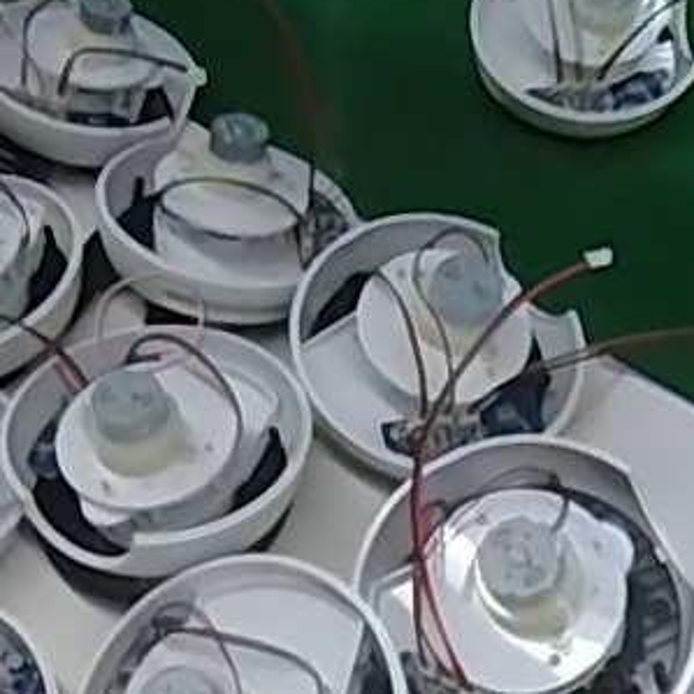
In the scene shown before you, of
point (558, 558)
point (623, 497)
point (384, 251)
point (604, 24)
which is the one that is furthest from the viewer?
point (604, 24)

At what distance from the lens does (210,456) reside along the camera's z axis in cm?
43.5

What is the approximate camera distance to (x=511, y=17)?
0.611 meters

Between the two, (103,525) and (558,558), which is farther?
(103,525)

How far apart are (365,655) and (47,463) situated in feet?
0.450

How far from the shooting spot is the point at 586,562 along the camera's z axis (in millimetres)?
393

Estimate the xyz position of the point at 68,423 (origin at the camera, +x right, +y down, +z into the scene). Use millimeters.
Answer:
(-97, 27, 445)

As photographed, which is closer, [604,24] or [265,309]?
[265,309]

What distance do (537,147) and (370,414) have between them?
0.809 feet

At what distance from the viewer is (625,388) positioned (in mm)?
504

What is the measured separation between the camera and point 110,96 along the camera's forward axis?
1.895ft

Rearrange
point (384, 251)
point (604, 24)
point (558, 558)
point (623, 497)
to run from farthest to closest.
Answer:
point (604, 24) > point (384, 251) > point (623, 497) > point (558, 558)

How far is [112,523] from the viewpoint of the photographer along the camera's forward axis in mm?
428

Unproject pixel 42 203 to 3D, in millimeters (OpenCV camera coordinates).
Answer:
(-128, -61, 538)

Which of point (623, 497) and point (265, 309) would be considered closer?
point (623, 497)

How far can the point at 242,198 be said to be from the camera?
509 mm

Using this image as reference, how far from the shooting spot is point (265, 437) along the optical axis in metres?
0.469

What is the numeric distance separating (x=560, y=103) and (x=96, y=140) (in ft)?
0.700

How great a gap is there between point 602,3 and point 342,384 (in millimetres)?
230

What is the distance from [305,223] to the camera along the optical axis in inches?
20.45

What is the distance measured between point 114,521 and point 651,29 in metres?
0.325

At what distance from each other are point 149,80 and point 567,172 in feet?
0.721

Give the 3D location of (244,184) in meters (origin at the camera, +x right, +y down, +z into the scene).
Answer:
(-0.040, -0.064, 0.505)
